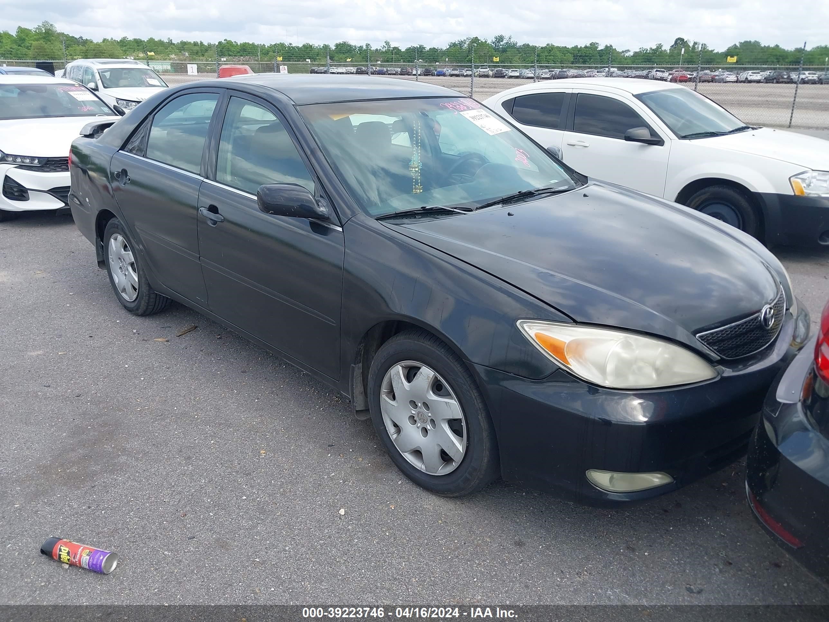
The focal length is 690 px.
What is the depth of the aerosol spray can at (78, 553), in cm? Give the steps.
Edges: (41, 545), (116, 566)
True size ≈ 29.5 cm
Size in the image = sqrt((116 - 41)^2 + (566 - 545)^2) = 78 px
Depth = focal length * true size / size in the image = 690 * 29.5 / 78 = 261.0 cm
